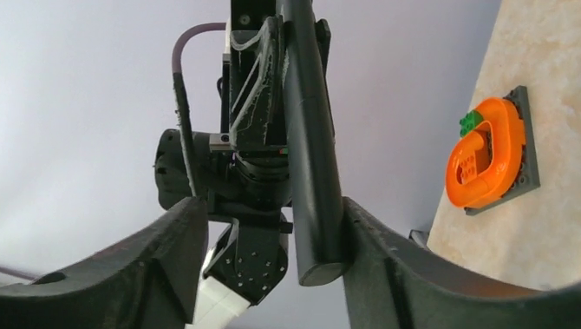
1. Estimate depth: the surface at x=577, y=202. Give it in mm.
350 mm
2. does the surface at x=157, y=134 sit further than 300 mm away from the lens
(Y/N)
Y
3. closer to camera: the surface at x=100, y=9 or the surface at x=255, y=311?
the surface at x=100, y=9
4. Ranking the surface at x=101, y=213 and the surface at x=488, y=196 by distance from the camera, which comes out farther?
the surface at x=101, y=213
5. What distance is the surface at x=122, y=49 from the camera at? Give it in mm.
605 mm
